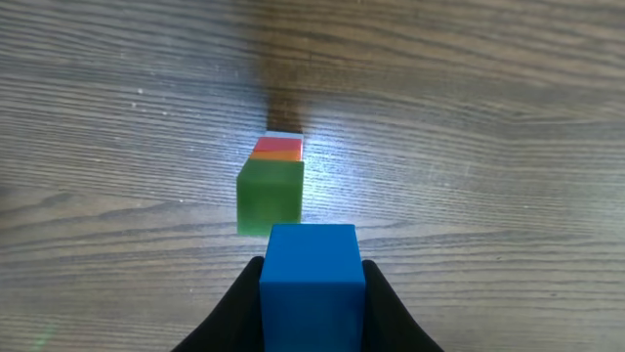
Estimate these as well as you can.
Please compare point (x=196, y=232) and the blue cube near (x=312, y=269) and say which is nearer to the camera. blue cube near (x=312, y=269)
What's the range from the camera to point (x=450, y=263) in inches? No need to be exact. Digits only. 10
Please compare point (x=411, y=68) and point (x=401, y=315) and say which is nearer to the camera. point (x=401, y=315)
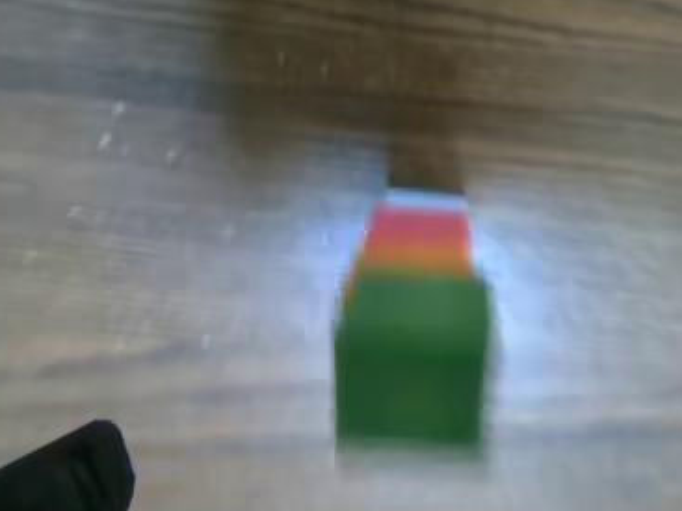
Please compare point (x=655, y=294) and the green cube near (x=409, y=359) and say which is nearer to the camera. green cube near (x=409, y=359)
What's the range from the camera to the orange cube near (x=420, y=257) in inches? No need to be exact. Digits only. 5
